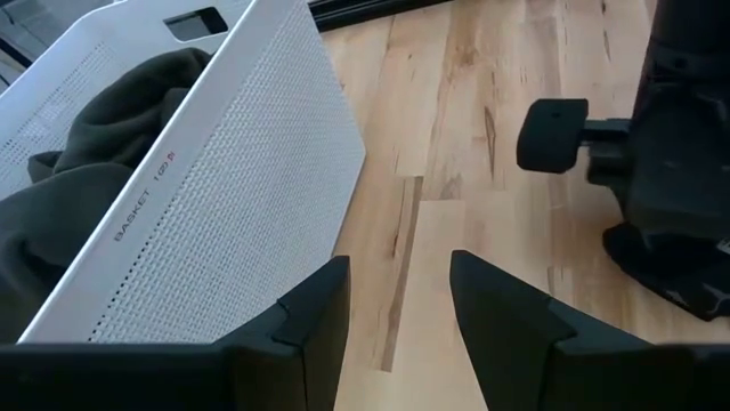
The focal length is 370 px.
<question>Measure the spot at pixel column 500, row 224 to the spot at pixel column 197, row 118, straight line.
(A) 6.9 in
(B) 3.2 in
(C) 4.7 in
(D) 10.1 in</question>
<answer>D</answer>
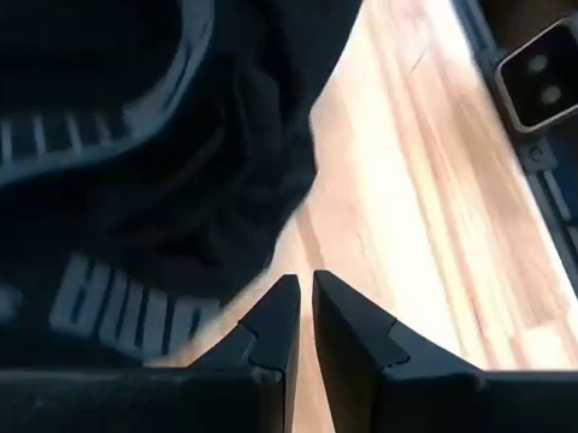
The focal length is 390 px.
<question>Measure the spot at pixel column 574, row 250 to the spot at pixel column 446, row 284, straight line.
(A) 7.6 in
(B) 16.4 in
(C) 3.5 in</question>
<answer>C</answer>
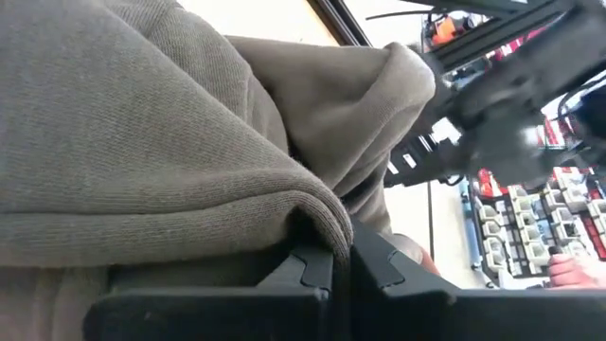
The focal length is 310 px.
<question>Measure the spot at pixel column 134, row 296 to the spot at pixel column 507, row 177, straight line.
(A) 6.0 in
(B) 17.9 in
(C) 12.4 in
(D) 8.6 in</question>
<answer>C</answer>
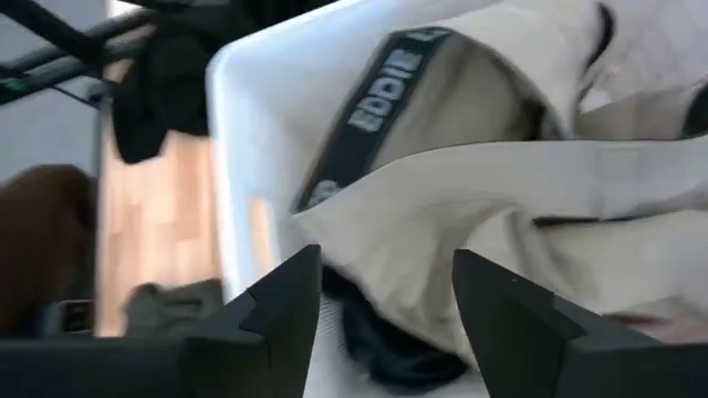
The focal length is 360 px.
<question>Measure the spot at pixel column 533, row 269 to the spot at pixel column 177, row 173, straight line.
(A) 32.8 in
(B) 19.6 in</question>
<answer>B</answer>
